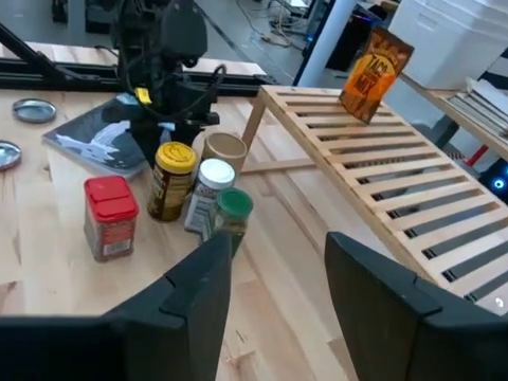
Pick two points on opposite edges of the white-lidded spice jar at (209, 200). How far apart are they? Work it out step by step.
True span ≈ 8.8 cm
Endpoints: (203, 225), (220, 160)
Span in the image = sqrt((220 - 203)^2 + (225 - 160)^2) = 67 px
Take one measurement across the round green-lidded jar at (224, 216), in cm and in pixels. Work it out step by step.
True span ≈ 4.7 cm
Endpoints: (210, 210), (247, 226)
Span in the image = sqrt((247 - 210)^2 + (226 - 210)^2) = 40 px
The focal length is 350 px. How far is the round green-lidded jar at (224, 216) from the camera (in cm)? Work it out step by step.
Distance = focal length * true span / span in the image = 350 * 4.7 / 40 = 41.1 cm
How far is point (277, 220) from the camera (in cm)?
55.4
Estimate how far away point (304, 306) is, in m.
0.45
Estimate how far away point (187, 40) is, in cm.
44.0
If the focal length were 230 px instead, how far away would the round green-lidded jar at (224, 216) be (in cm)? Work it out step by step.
Distance = focal length * true span / span in the image = 230 * 4.7 / 40 = 27.0 cm
